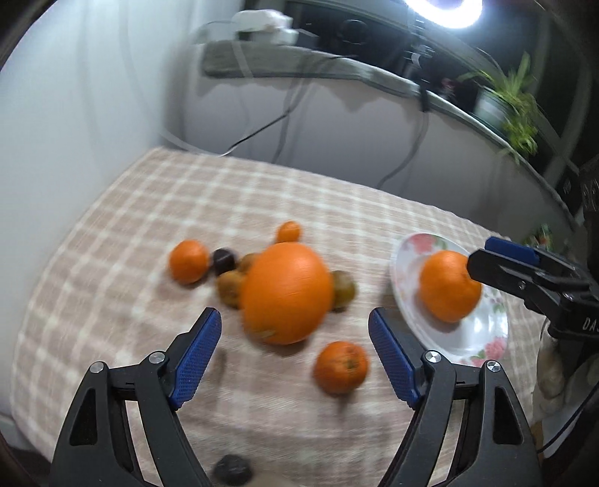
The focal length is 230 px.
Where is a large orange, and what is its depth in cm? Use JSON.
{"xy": [288, 286], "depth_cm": 13.8}
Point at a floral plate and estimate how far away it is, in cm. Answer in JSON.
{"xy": [477, 339], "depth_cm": 18.0}
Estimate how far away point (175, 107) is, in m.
0.37
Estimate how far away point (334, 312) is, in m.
0.20
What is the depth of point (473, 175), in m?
0.44
